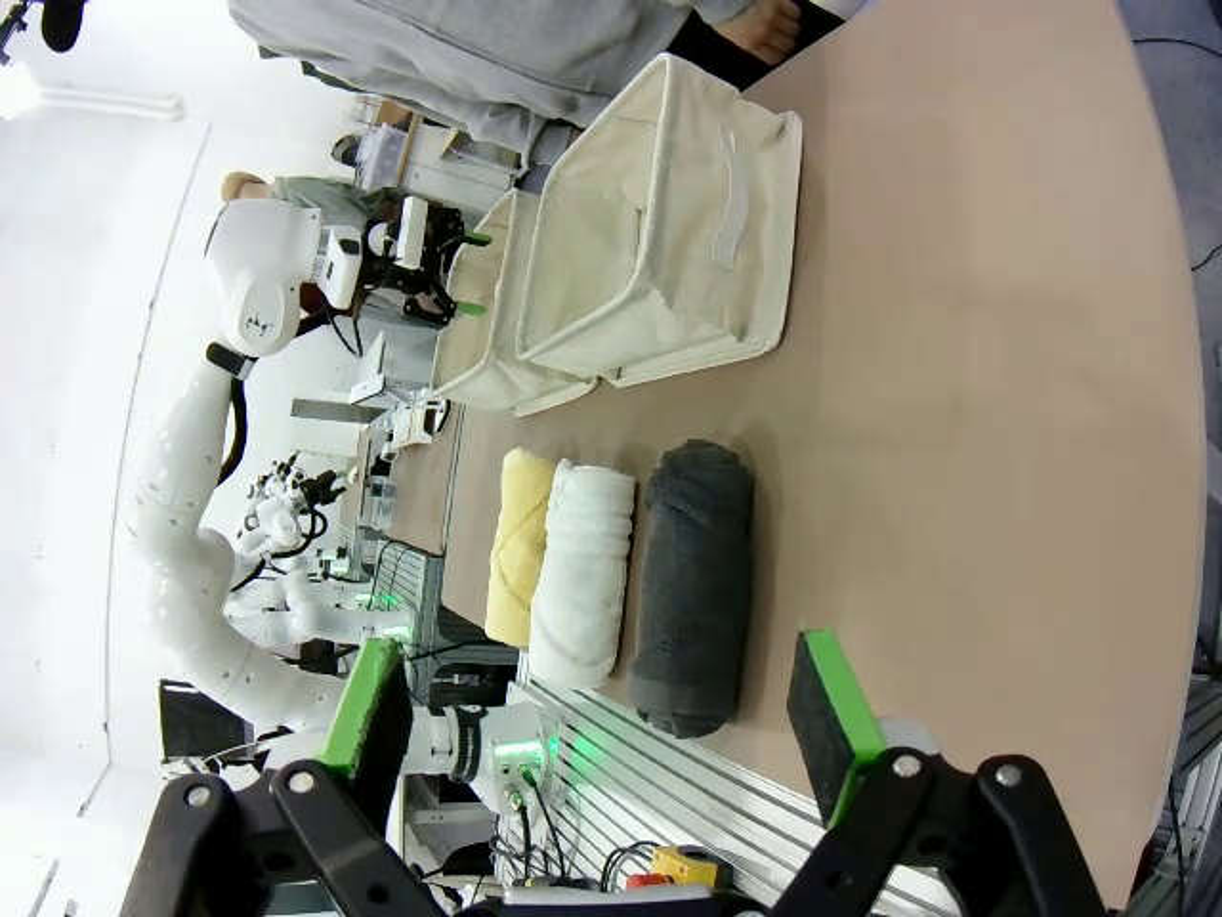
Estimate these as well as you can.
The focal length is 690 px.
[request] What is the real-world size of the white towel at column 583, row 574 at its longest?
A: 207 millimetres B: 98 millimetres
[reply] A
[request] Is the white towel at column 583, row 574's width under 130 millimetres?
A: Yes B: No
[reply] A
[request] Which is more close to camera, the dark grey towel at column 694, row 583 or the light yellow towel at column 516, row 545?
A: the dark grey towel B: the light yellow towel
[reply] A
